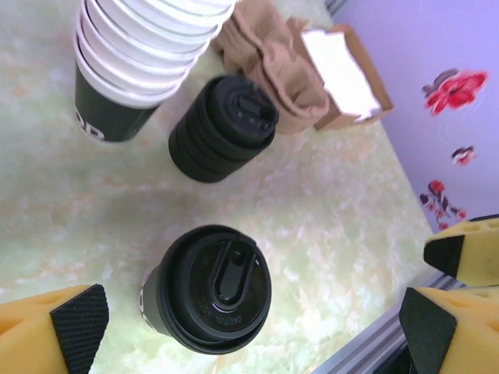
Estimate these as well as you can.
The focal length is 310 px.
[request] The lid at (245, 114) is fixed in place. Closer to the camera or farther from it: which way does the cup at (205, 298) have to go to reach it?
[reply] Farther
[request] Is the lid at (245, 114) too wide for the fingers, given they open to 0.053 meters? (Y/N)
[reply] Y
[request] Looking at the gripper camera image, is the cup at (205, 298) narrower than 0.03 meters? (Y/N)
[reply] N
